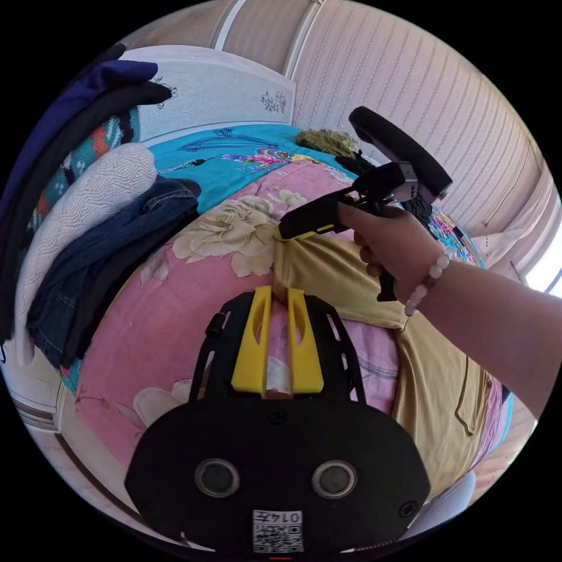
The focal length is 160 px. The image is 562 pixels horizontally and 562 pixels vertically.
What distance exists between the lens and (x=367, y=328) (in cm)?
20.5

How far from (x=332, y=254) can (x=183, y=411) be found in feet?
0.855

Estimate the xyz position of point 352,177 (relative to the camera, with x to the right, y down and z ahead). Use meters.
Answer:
(0.291, -0.461, 0.577)

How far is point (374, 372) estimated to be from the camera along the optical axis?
0.570 ft

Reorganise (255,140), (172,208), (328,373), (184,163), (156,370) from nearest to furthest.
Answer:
(328,373) < (156,370) < (172,208) < (184,163) < (255,140)

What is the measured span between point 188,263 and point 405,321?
12.69 inches

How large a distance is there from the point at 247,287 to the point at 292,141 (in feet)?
3.688

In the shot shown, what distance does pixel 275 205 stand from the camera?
0.320 meters

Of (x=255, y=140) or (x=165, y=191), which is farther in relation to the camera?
(x=255, y=140)

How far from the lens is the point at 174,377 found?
0.407 ft

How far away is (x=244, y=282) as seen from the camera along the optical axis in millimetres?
198

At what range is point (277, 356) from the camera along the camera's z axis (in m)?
0.160

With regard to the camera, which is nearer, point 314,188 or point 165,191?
point 165,191

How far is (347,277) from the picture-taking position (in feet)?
0.807

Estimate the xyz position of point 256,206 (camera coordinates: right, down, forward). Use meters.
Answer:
(-0.054, -0.160, 0.306)

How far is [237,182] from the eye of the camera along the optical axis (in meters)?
0.360

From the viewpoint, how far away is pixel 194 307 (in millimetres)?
165

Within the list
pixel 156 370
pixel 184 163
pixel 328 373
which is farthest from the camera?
pixel 184 163

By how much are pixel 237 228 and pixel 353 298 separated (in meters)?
0.209

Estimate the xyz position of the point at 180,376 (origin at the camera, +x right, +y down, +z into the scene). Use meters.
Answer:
(-0.100, 0.087, 0.126)

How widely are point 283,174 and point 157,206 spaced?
1.215 feet

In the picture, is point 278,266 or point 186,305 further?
point 278,266

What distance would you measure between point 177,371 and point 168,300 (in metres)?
0.080
